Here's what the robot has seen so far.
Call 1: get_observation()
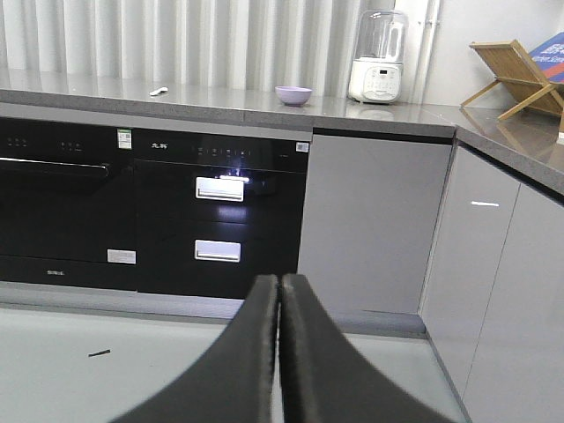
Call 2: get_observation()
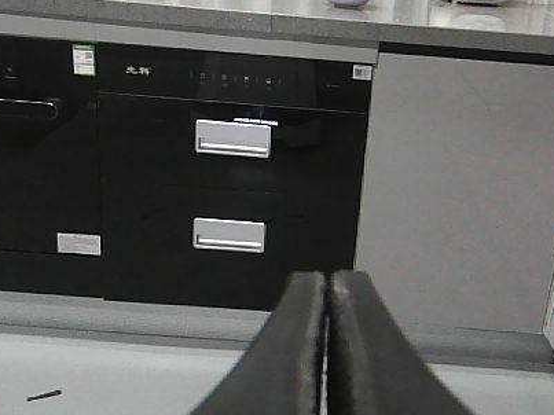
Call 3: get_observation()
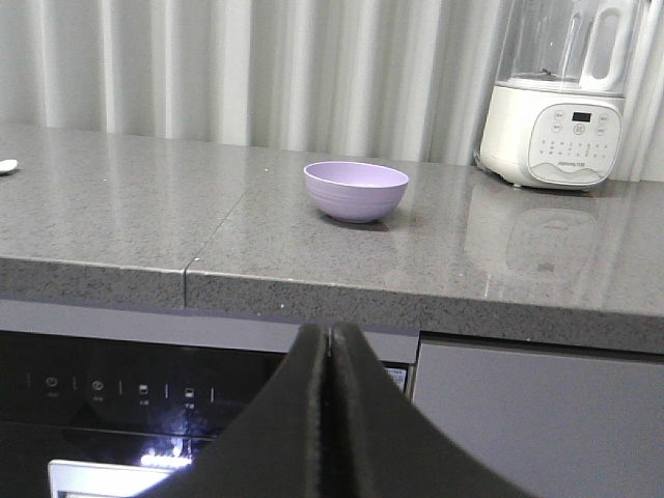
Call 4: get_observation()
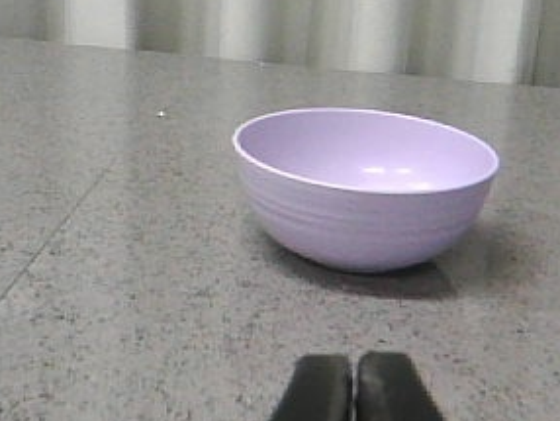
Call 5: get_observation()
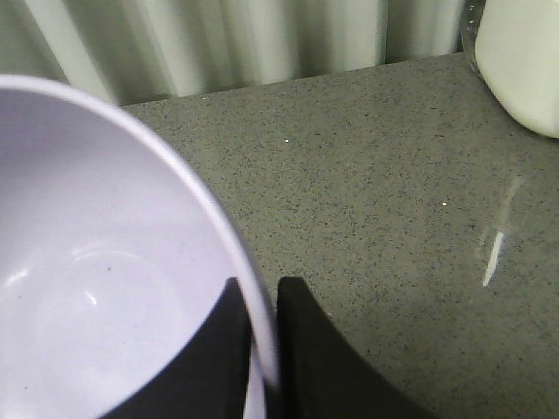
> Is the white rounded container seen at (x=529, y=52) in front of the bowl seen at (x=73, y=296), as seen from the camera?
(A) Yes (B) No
(B)
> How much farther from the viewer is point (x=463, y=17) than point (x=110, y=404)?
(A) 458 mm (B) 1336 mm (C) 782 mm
(A)
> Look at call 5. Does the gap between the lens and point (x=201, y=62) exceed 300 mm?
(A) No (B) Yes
(B)
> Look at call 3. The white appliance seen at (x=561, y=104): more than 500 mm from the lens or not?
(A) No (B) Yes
(B)
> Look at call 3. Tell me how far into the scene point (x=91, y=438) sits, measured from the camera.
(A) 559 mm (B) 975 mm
(A)
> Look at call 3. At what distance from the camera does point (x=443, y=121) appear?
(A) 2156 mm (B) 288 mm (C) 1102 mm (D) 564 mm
(C)
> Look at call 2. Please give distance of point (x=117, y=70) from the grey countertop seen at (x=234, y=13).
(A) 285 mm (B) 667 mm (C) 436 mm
(A)
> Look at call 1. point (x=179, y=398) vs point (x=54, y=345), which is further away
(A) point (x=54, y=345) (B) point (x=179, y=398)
(A)
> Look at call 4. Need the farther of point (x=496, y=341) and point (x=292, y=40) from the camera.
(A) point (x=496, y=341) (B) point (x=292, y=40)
(B)
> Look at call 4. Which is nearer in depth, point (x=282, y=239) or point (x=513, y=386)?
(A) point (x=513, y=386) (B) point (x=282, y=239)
(A)
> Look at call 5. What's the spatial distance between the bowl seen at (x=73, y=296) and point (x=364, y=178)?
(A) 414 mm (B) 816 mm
(A)
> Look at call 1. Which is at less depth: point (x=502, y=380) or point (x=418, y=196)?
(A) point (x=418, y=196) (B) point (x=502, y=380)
(B)
